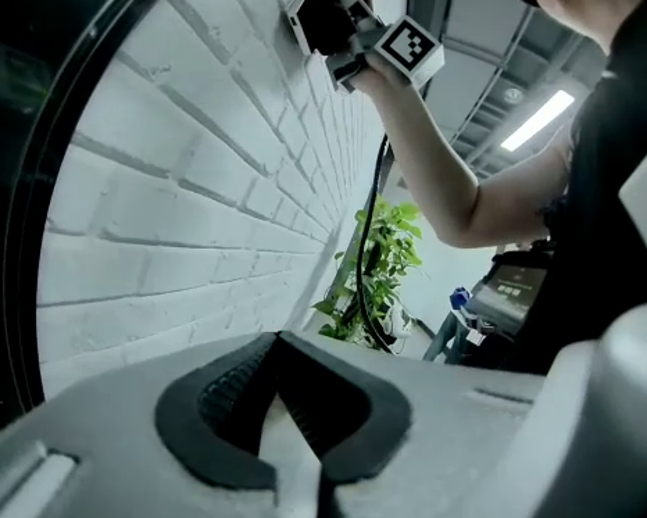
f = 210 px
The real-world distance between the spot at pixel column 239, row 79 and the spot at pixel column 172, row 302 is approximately 27.8 cm.
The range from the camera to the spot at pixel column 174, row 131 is 12.8 cm.
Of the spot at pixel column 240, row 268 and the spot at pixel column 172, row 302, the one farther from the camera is the spot at pixel column 240, row 268.
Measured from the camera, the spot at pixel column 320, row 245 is 105.7 cm away.
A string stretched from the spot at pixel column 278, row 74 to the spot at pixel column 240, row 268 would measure 32.2 cm.
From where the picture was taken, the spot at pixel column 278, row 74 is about 21.3 cm away.
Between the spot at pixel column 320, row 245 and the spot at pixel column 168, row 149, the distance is 93.2 cm.
